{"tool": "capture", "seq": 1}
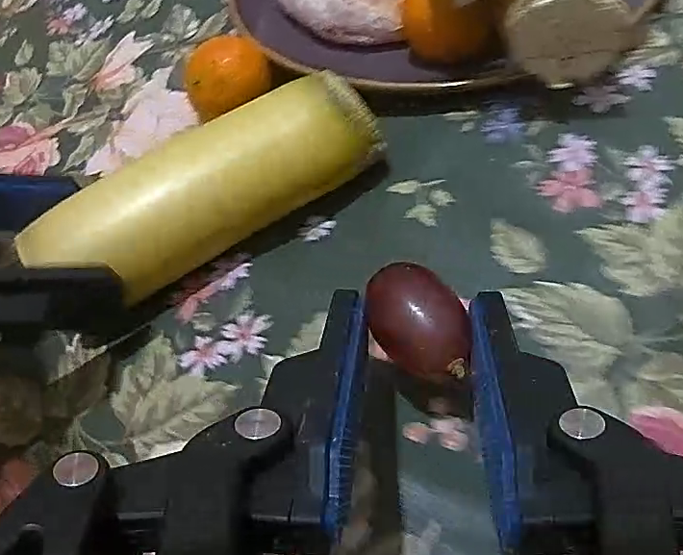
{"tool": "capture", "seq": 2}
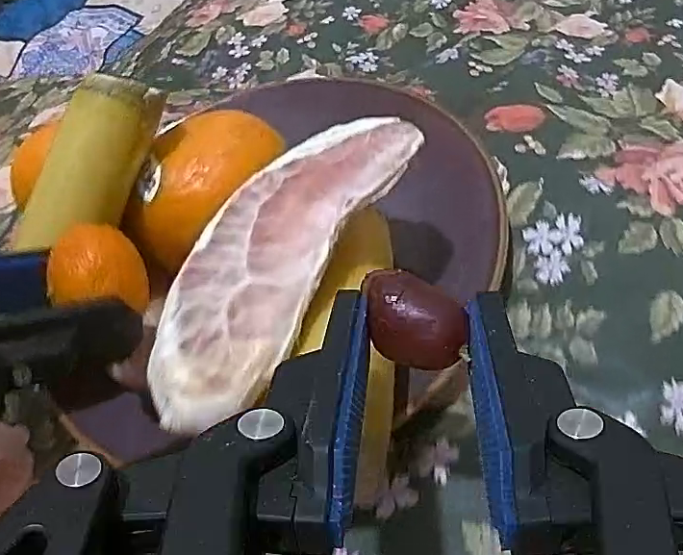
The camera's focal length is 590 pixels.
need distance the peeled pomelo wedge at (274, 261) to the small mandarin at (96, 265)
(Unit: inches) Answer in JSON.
{"value_in": 2.0}
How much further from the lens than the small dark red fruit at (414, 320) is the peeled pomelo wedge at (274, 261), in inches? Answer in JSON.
{"value_in": 1.6}
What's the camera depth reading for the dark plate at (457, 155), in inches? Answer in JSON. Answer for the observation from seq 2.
{"value_in": 8.7}
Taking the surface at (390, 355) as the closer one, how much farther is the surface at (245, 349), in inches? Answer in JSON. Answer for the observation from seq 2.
{"value_in": 0.8}
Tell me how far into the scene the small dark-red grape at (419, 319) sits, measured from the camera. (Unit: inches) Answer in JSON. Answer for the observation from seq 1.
{"value_in": 4.4}
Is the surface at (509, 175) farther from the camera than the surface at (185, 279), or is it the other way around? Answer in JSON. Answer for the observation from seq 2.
{"value": "surface at (509, 175)"}
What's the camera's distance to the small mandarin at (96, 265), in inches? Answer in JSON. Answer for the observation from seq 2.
{"value_in": 6.2}
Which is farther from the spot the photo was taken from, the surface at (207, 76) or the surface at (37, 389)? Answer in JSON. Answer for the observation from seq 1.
{"value": "surface at (207, 76)"}
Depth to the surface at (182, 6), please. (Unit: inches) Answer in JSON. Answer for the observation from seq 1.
{"value_in": 10.1}
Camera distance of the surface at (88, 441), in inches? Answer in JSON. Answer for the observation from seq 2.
{"value_in": 7.2}
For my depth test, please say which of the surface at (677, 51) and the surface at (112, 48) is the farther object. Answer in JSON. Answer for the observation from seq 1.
{"value": "surface at (112, 48)"}
